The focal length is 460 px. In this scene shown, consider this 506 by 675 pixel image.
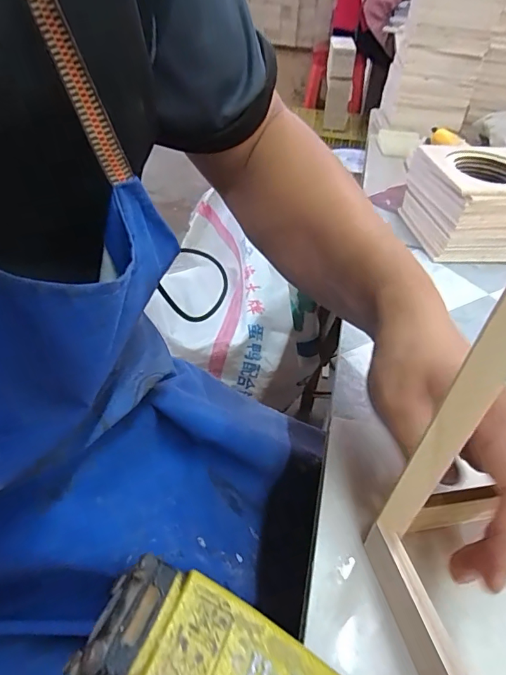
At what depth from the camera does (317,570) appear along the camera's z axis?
0.240 meters

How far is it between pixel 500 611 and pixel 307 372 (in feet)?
2.554

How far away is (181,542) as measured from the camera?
324 millimetres

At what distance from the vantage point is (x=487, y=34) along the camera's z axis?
77.5cm

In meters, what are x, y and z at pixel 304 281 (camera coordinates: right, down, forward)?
(0.041, -0.040, 0.371)

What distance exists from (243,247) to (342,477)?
2.466 feet

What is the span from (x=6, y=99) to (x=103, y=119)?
3.8 centimetres

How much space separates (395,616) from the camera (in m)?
0.219

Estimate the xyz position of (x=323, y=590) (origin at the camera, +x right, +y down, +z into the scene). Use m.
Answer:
(0.039, 0.140, 0.231)

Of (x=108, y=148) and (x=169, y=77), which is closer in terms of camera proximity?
(x=108, y=148)

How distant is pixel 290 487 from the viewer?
1.429 ft

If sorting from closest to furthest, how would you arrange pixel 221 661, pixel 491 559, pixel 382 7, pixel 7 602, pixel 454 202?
1. pixel 221 661
2. pixel 491 559
3. pixel 7 602
4. pixel 454 202
5. pixel 382 7

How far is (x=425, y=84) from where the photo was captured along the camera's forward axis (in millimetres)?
838

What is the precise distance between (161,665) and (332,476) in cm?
18.3

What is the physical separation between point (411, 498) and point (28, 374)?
0.637ft

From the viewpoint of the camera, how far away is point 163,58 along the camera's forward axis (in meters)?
0.305

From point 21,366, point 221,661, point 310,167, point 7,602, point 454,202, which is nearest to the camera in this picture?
point 221,661

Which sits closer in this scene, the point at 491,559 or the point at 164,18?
the point at 491,559

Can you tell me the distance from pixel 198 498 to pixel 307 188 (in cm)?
26.8

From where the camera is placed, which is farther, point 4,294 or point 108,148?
point 108,148

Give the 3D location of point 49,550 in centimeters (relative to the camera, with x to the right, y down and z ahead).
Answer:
(-12.3, 13.0, 26.2)

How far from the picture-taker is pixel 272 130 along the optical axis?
39.3 centimetres

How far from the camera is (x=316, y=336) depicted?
1.033 m
